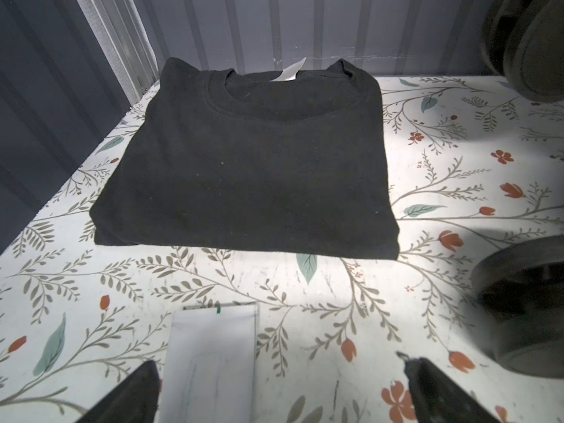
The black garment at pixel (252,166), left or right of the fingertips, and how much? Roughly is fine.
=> Maybe 2 cm to the left.
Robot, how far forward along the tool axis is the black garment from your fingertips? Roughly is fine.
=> Still 14 cm.
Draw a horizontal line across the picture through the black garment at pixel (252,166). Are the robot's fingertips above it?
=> No.
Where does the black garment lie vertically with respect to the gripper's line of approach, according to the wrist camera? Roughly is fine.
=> Offset is 4 cm up.
